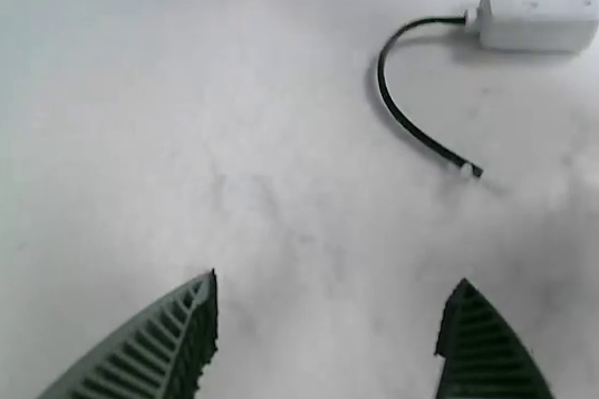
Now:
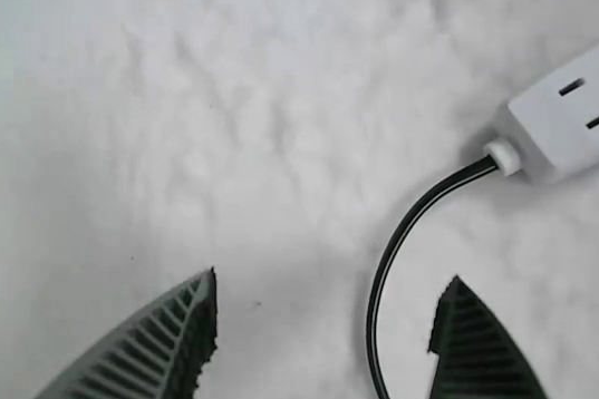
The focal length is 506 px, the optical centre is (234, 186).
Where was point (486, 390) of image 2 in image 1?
on the gripper
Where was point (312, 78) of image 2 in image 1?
[367, 247]
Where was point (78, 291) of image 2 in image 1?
hidden
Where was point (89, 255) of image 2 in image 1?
hidden
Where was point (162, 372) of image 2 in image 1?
on the gripper
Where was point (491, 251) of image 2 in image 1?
out of view
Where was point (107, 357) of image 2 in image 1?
on the gripper
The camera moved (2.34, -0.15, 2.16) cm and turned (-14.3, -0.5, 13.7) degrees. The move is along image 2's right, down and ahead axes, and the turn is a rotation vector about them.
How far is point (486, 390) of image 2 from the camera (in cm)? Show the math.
Same point in image 1: it moves with the camera, so can't triangulate
Depth by eye ≈ 8.8 cm
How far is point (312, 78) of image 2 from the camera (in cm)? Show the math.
Same point in image 1: (367, 247)
Lens distortion: small
Without the rotation = (367, 247) rotated by (14.3, 0.5, -13.7) degrees = (369, 87)
Parallax in x = 369 - 312 = 57 px
Pixels from centre = 369 - 234 = 135 px
Depth = (focal length · move right - pixels from centre · move ahead) / parallax = (506 · 2.34 - 135 · 2.16) / 57 = (1184.04 - 291.6) / 57 = 892.44 / 57 = 15.7 cm
